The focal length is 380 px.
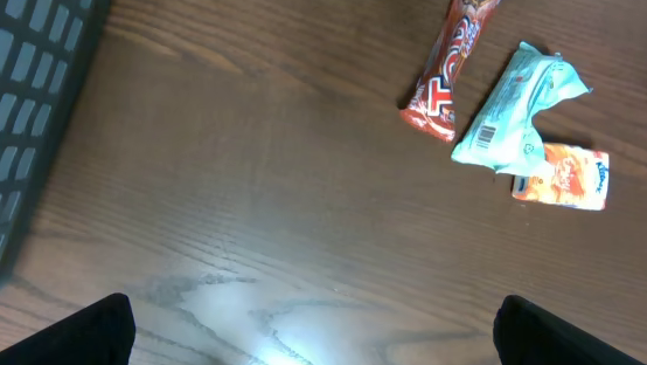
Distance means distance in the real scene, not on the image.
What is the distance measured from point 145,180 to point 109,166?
3.6 cm

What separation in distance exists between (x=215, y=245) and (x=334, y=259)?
0.11 m

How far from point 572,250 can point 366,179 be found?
21.4cm

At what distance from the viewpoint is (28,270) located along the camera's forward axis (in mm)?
345

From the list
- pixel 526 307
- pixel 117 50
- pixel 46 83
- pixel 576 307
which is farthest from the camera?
pixel 576 307

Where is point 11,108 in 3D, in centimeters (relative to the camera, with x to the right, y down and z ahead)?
(-21.3, -5.1, 25.0)

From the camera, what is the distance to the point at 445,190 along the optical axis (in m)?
0.36

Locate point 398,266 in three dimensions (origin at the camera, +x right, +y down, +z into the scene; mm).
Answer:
(72, 80, 364)

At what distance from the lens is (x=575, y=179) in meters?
0.34

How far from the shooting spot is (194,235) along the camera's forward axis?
1.159 feet

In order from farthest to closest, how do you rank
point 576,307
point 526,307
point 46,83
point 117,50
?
point 576,307 → point 117,50 → point 46,83 → point 526,307

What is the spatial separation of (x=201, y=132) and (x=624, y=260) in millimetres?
427

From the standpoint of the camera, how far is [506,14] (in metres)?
0.37

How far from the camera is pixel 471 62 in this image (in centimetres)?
36.5

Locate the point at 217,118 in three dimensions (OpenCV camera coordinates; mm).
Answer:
(-99, -60, 353)

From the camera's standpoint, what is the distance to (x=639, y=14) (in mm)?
375

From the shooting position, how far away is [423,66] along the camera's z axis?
363 mm

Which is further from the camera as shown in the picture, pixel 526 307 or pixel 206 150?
pixel 206 150

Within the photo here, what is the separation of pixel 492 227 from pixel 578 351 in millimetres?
323

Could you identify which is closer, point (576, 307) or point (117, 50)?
point (117, 50)

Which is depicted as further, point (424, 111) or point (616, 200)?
point (616, 200)

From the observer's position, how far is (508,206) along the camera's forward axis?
0.37 metres

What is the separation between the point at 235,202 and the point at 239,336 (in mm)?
126
